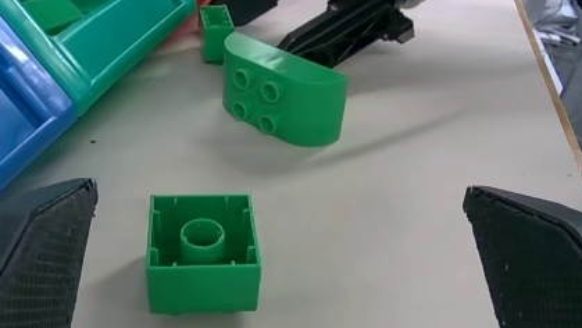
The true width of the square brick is 0.031 meters.
